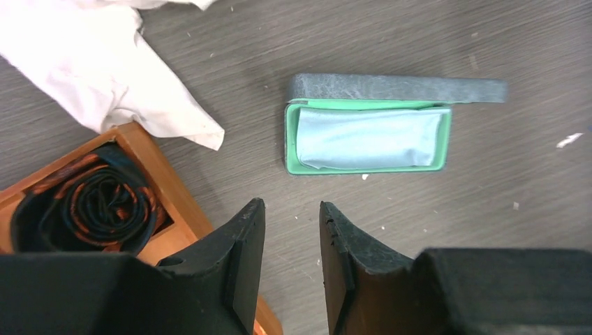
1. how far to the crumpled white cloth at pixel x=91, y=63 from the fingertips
~21.6 cm
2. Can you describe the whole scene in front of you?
I'm looking down at a dark grey, wood-grained surface with a green tray holding a pale blue cloth and a flat grey strip along the tray's upper edge. On the left there is an orange-brown wooden box with a dark, coiled item inside, and a pale pinkish-white cloth lies above it. My two black gripper fingers reach in from the bottom of the view.
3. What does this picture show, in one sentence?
It shows a gripper's view of a dark wood-grained surface with a green tray holding a light blue cloth, a wooden box with a dark coiled item in it, and a pale cloth.
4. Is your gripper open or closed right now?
It's open.
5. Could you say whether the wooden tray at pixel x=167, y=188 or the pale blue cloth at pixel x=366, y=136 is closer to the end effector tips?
the wooden tray
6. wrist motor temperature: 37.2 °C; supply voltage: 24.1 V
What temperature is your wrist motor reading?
37.2 °C
